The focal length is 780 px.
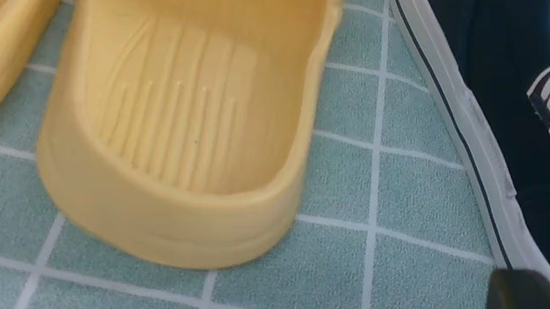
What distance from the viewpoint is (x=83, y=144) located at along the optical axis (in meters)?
0.22

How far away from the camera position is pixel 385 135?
0.29 m

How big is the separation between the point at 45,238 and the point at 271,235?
6.6cm

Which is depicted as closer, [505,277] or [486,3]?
[505,277]

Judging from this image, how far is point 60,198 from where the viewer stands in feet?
0.73

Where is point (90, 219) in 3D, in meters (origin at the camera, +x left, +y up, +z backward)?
(0.051, -0.018, -0.219)

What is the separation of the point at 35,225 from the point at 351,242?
0.10 m

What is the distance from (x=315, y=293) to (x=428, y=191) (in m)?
0.06

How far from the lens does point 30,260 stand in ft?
0.74

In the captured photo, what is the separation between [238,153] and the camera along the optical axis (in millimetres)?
248

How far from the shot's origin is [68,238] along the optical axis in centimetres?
23.4

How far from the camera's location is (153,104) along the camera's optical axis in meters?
0.26

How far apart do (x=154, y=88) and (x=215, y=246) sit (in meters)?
0.07

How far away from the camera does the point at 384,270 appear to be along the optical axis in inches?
9.74

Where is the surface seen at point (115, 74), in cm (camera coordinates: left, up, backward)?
(5.2, 2.6, -25.8)

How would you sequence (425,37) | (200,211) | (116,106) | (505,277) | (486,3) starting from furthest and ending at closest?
(425,37)
(486,3)
(116,106)
(200,211)
(505,277)

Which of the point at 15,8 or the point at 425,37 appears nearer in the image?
the point at 15,8

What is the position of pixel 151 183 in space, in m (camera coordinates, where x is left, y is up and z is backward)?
(0.033, -0.008, -0.212)

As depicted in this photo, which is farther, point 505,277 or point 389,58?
point 389,58

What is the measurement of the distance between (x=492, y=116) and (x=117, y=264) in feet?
0.43

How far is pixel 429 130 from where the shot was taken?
29.5 centimetres

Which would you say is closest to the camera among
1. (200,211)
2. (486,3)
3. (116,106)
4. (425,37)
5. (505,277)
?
(505,277)

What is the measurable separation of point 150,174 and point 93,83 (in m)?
0.04
